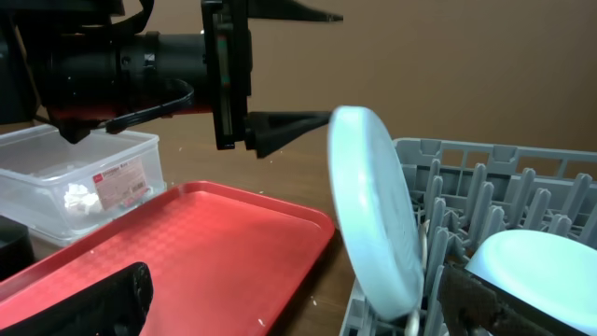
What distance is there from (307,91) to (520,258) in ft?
1.571

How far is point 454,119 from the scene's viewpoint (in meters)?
0.548

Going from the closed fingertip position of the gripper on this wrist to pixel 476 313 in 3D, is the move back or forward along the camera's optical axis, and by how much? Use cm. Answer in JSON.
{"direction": "back", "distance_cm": 1.8}

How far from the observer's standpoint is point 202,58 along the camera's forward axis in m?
0.201

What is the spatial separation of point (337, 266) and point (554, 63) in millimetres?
460

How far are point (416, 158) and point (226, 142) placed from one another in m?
0.324

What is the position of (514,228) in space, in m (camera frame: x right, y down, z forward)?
(0.285, 0.080, 0.390)

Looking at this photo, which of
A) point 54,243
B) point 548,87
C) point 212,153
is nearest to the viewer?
point 54,243

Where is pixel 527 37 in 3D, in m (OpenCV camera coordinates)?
(0.358, -0.200, 0.463)

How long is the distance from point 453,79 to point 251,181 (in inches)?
15.85

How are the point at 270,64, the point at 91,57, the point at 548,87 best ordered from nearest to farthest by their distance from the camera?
the point at 91,57 < the point at 548,87 < the point at 270,64

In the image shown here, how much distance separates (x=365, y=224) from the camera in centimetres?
18.5

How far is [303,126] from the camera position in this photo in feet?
0.791

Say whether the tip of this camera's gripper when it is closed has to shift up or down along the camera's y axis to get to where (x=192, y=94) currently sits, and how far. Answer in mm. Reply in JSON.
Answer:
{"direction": "up", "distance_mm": 83}

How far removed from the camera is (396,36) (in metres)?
0.527

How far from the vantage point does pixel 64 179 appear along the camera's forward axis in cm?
37.5

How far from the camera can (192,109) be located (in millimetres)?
214

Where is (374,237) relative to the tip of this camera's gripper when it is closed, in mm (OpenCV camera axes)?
(49, 8, 91)

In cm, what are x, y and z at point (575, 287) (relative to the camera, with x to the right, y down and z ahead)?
(18.7, 8.1, 20.1)

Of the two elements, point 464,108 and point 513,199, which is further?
point 464,108

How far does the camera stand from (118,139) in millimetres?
545

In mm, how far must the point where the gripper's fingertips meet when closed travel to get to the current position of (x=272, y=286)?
261

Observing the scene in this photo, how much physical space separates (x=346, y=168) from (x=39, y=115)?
201mm

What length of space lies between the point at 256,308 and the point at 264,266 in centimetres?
6.1

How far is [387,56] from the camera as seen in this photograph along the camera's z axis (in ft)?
1.786

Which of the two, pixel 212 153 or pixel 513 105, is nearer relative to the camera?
pixel 513 105
